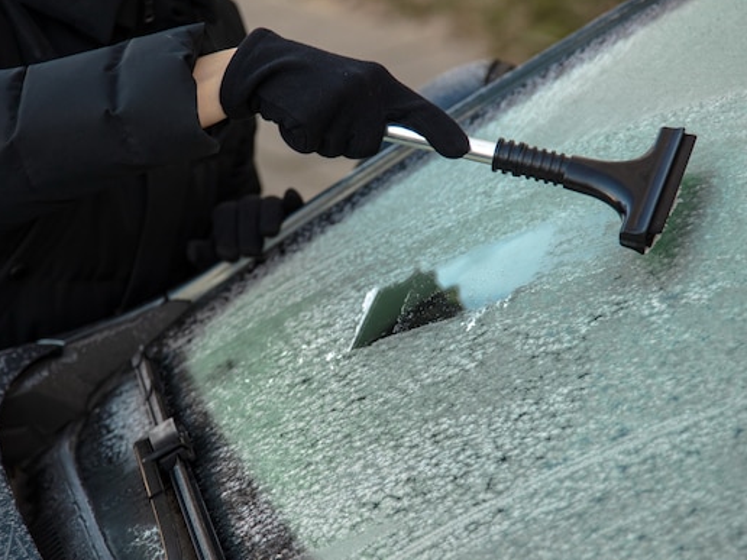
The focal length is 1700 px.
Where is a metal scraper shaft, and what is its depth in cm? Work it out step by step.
Pixel: (420, 142)
Endpoints: (385, 133), (494, 154)
Size in pixels = sqrt((494 - 385)^2 + (154 - 133)^2) = 111 px
Real size: about 8.0 cm
Distance from the camera = focal length * real size / size in pixels = 1700 * 8.0 / 111 = 122.5 cm
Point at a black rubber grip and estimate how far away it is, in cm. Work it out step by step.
Pixel: (530, 162)
Endpoints: (495, 154), (566, 170)
Size in pixels = sqrt((566 - 495)^2 + (170 - 154)^2) = 73 px
Real size: about 5.1 cm
Distance from the camera = focal length * real size / size in pixels = 1700 * 5.1 / 73 = 118.8 cm
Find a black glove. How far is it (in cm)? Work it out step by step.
Pixel: (327, 99)
Endpoints: (226, 73), (466, 139)
Size in pixels = sqrt((466 - 226)^2 + (139 - 73)^2) = 249 px
Real size: about 17.9 cm
Distance from the camera = focal length * real size / size in pixels = 1700 * 17.9 / 249 = 122.2 cm
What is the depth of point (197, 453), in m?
1.23
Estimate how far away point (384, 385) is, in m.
1.17
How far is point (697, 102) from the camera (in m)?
1.25
